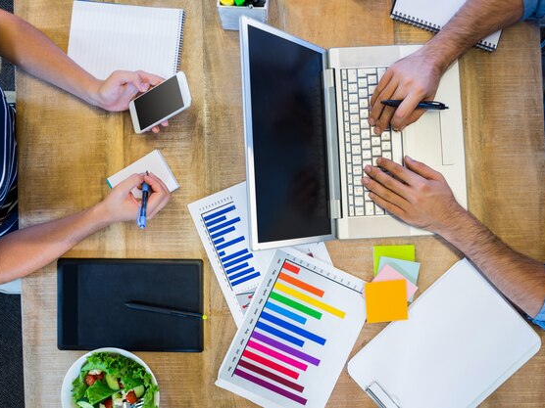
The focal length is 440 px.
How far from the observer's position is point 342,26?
37.5 inches

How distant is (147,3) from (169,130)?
28 cm

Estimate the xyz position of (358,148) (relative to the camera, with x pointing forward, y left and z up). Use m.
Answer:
(0.91, -0.18, 0.11)

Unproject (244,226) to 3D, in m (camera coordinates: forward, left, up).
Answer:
(0.94, 0.06, -0.05)

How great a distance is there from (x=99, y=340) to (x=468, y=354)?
0.77 m

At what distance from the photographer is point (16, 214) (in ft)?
3.45

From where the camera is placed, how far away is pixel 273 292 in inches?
36.8

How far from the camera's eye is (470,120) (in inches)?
37.0

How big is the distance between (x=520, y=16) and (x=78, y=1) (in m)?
0.93

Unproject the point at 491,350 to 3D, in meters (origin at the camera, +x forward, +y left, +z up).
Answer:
(0.91, -0.45, -0.30)

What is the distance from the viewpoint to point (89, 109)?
37.9 inches

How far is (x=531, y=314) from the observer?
2.91 feet

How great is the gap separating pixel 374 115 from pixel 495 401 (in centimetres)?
64

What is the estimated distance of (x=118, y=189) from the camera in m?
0.89

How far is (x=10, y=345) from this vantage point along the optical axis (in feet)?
5.42

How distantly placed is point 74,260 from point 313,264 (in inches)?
20.1

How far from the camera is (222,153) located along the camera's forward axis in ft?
3.13

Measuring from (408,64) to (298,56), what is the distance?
230 millimetres
